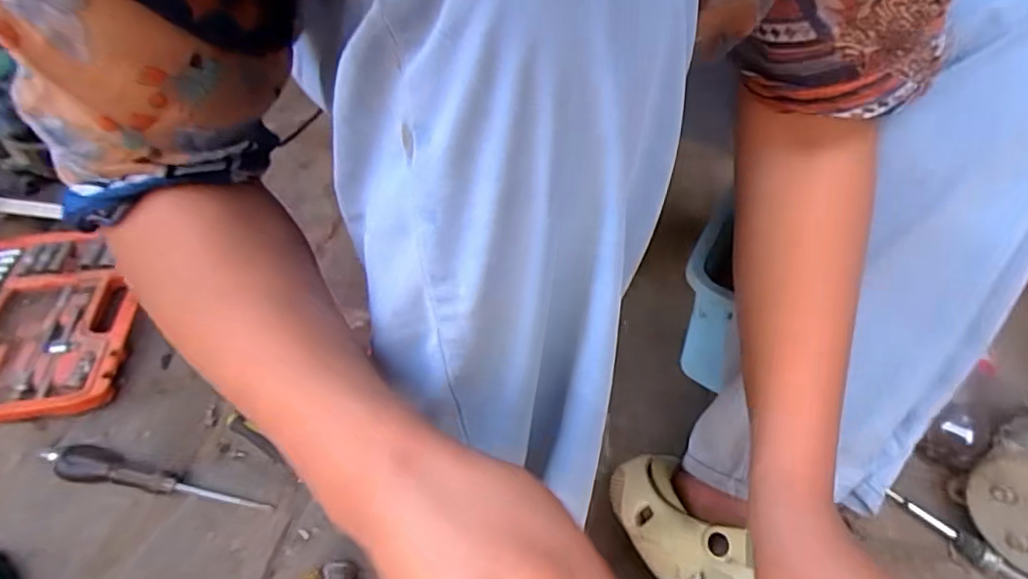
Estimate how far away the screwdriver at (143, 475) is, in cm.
49.6
